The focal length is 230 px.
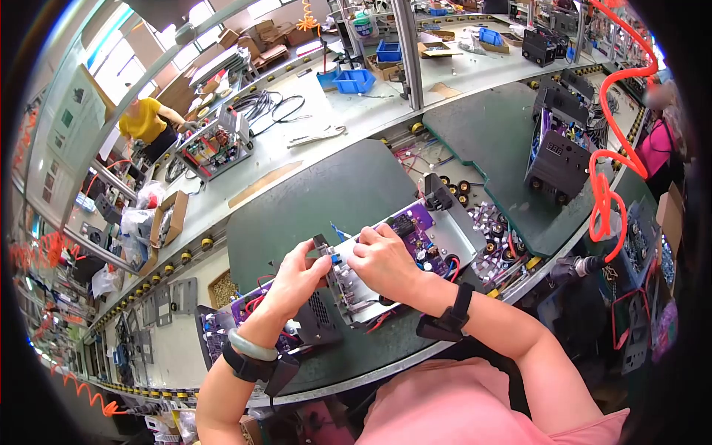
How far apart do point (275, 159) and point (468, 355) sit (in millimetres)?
857

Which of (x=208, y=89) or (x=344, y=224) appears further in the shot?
(x=208, y=89)

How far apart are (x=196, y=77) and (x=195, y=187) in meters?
1.831

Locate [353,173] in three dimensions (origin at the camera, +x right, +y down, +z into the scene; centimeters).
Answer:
(0.2, -12.7, 65.7)

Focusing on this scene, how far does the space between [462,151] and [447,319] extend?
1.628 feet

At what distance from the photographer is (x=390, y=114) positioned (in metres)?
0.725

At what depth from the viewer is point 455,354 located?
39.2 centimetres

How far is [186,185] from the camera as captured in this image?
0.924 meters

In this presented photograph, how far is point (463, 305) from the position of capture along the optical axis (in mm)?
252

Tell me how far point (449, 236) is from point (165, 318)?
1.182 m

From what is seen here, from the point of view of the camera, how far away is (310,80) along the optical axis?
1.186 m

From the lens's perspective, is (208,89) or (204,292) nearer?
(204,292)

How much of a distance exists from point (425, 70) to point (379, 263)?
967mm

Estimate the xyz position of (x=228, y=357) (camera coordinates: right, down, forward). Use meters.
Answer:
(-0.156, 0.177, 0.214)

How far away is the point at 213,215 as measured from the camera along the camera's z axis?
0.756 meters

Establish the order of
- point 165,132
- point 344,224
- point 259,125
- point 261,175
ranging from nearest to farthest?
point 344,224, point 261,175, point 259,125, point 165,132

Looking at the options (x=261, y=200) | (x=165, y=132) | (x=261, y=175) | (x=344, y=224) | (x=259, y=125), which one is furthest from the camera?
(x=165, y=132)

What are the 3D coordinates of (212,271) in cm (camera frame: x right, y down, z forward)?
(-56.0, 21.9, 76.0)

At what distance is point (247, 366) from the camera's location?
8.35 inches

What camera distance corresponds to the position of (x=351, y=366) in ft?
1.368

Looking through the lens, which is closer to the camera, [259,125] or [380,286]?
[380,286]

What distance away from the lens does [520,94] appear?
0.631 metres

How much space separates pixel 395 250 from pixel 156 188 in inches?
52.89
